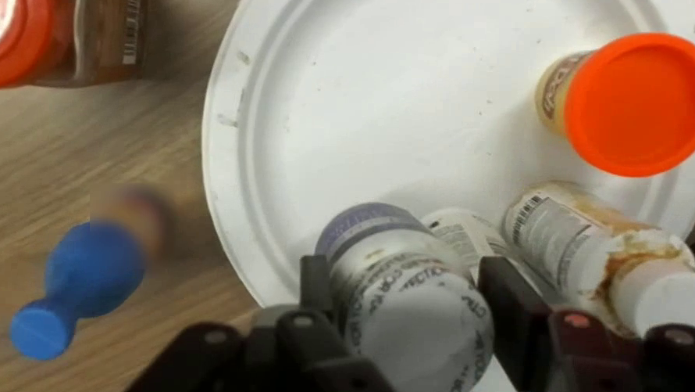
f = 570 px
A string stretched from the purple-labelled bottle near <412, 319> to the white plate near <424, 85> would measure 140 mm.
Comparing how far the white plate near <424, 85> and point <425, 285> are from the camera, the farther is the white plate near <424, 85>.
The purple-labelled bottle near <412, 319> is at a depth of 143 mm.
Point <390, 67> sits 253 mm from the camera.
The distance from point <595, 330> to point <578, 232> is 97 mm.
